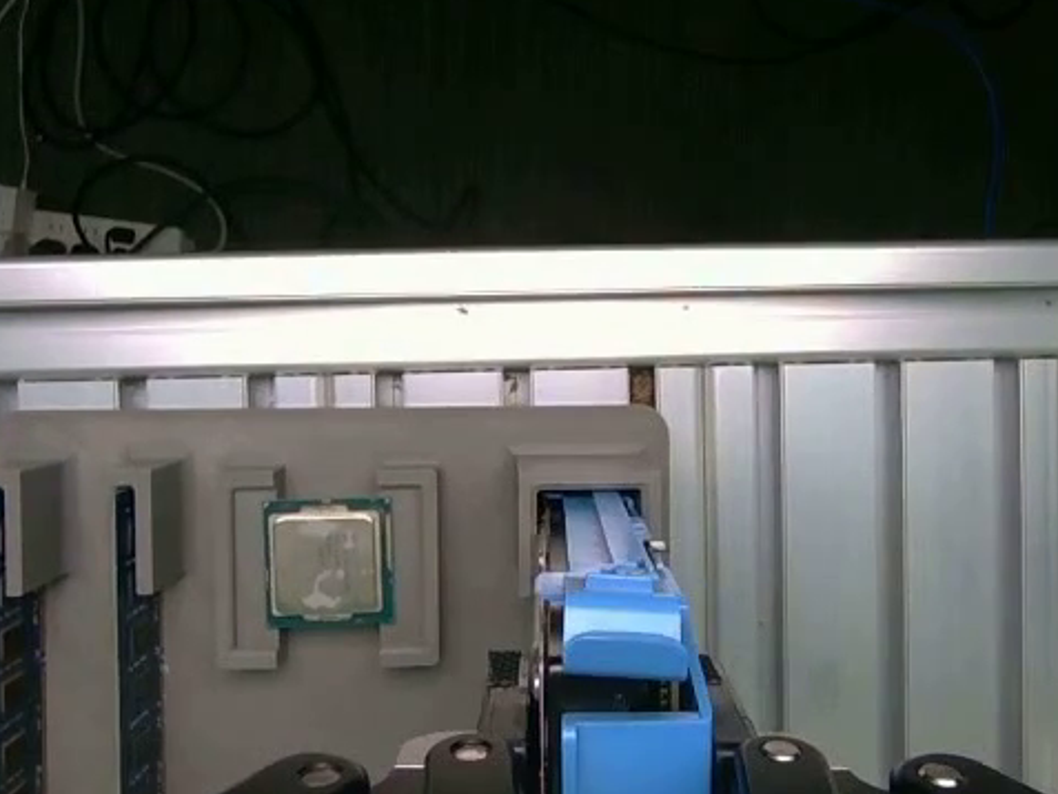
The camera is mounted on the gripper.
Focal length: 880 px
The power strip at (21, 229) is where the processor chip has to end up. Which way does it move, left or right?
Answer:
Left
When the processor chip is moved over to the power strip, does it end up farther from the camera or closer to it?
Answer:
Farther
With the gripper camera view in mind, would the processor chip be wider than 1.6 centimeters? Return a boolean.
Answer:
True
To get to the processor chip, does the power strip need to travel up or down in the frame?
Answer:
Down
